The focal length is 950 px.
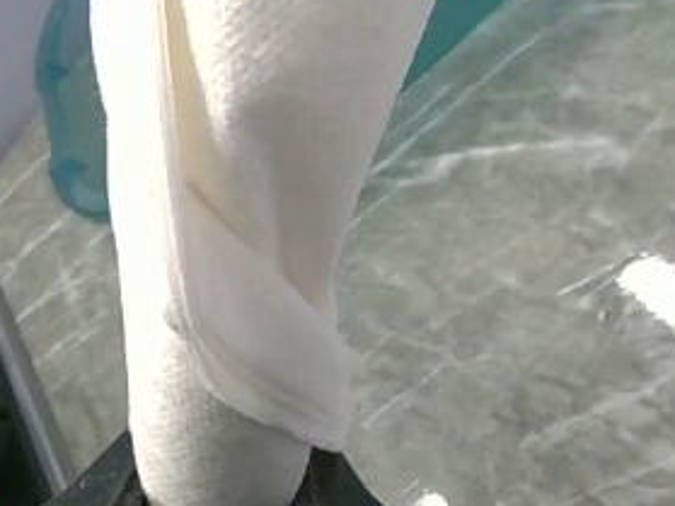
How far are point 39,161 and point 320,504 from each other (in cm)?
67.0

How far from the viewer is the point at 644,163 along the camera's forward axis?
0.398 meters

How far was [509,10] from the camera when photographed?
483mm

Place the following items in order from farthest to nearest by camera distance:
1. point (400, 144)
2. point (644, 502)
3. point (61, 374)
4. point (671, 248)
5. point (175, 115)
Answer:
point (61, 374) → point (400, 144) → point (671, 248) → point (644, 502) → point (175, 115)

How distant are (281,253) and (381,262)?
1.171 ft

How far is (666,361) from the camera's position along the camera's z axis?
0.354 m

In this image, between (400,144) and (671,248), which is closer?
(671,248)

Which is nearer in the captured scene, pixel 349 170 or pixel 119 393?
pixel 349 170

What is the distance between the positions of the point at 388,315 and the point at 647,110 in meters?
0.141

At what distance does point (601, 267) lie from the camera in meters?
0.388

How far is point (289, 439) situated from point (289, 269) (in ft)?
0.064

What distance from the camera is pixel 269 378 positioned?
10.4cm

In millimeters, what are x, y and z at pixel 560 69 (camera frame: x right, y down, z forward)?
(101, -83, 448)

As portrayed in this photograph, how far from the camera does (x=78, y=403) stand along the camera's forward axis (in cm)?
56.3

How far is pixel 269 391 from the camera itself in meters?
0.105

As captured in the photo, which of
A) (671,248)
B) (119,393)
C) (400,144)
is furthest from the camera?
(119,393)

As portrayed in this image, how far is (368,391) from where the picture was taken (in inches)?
16.99

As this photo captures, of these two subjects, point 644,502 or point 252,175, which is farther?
point 644,502

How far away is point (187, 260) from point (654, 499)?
280 millimetres

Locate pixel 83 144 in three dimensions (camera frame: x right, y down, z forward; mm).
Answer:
(-145, -62, 539)

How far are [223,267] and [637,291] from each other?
0.301 m

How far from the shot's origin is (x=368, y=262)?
1.533 feet

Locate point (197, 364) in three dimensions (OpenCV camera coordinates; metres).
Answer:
(-0.015, 0.012, 0.101)
